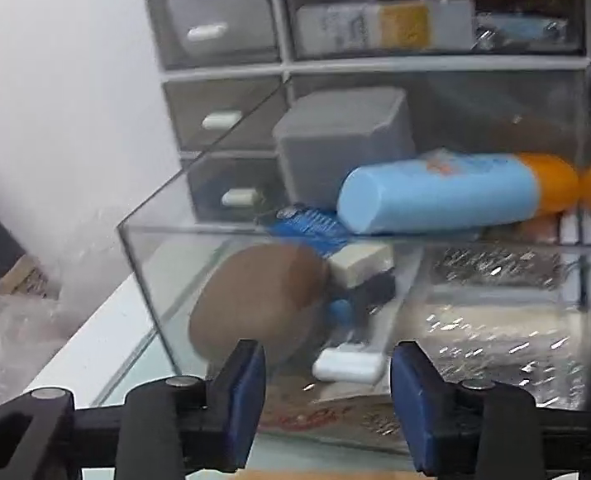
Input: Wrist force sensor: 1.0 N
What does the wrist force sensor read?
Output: 1.0 N
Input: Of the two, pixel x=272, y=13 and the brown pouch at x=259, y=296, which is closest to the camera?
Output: the brown pouch at x=259, y=296
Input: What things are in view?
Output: Clear bin, brown rounded object, grey box-like object, blue bottle with orange end, small drawers, gripper fingers
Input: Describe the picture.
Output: Two dark gripper fingers reach toward a clear bin holding a brown rounded object and other small items, with a blue and orange bottle, a grey box-like object and small drawers around it.
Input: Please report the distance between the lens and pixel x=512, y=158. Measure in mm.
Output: 252 millimetres
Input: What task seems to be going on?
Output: Picking from or placing into a clear bin
